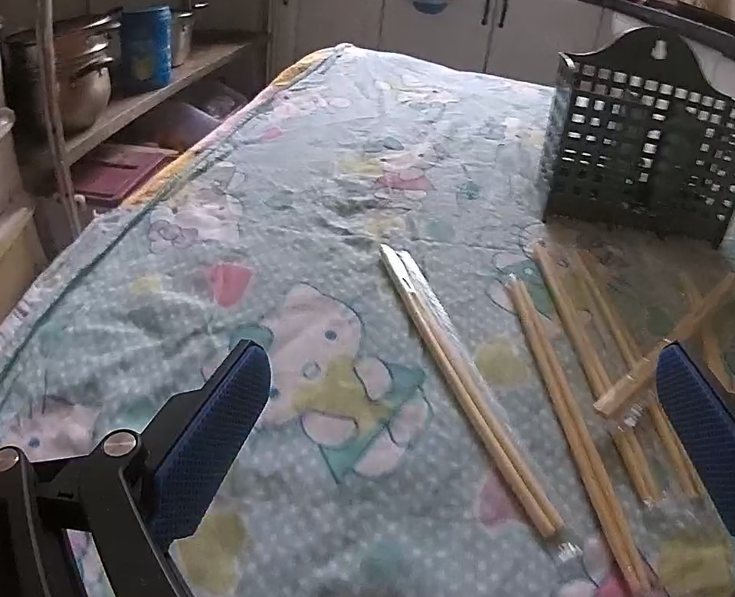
Seen from the camera, the pale blue cartoon-print cloth at pixel (277, 220) lies at a depth of 32.3 cm.
The dark green perforated utensil holder at pixel (648, 147) and the point at (378, 12) sit about 150.3 cm from each other.
The dark green perforated utensil holder at pixel (648, 147) sits 29.7 cm from the camera.
From where the picture was taken, the point at (75, 246) is about 27.5 cm away.
Along the camera's viewing axis, the point at (305, 306) is 25.8 cm out.
The range offset of the point at (323, 57) beyond the point at (229, 219) is 30.3 cm.
